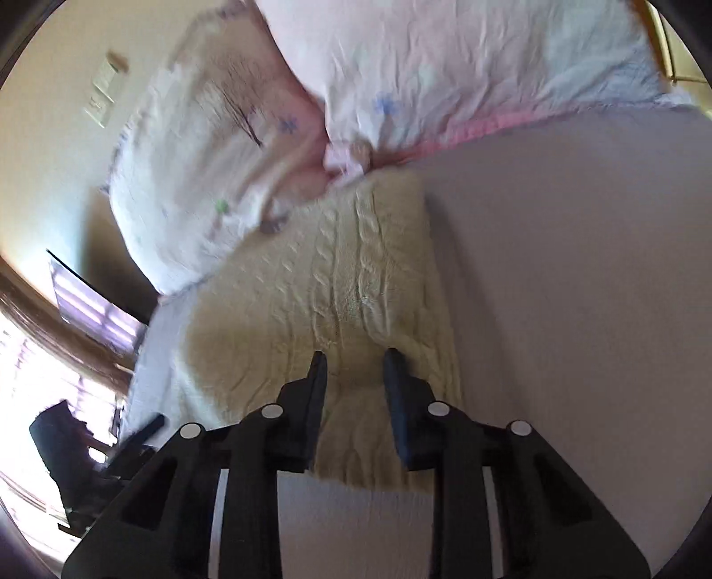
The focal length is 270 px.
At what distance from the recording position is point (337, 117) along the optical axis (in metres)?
0.24

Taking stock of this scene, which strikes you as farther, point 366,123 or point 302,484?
point 366,123

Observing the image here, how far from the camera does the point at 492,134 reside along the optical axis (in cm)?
21.7

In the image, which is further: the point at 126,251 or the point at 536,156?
the point at 126,251

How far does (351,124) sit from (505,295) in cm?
21.1

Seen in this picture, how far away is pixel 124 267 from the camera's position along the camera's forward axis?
76.7 centimetres

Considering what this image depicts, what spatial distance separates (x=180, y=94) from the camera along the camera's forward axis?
0.23 m

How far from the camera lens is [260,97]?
24.1 centimetres

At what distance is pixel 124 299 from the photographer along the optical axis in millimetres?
792

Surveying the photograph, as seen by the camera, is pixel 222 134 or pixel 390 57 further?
pixel 222 134

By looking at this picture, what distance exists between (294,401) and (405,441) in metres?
0.04

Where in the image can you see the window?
(27, 356)

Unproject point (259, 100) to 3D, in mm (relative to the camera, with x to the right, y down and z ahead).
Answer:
(-107, -212, 243)

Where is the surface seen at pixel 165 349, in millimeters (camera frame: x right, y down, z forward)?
(-370, 119, 436)

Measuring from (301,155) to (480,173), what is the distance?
0.636 ft

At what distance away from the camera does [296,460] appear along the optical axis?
0.215ft

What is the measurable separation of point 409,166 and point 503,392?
0.23 metres

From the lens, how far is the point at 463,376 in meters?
0.14
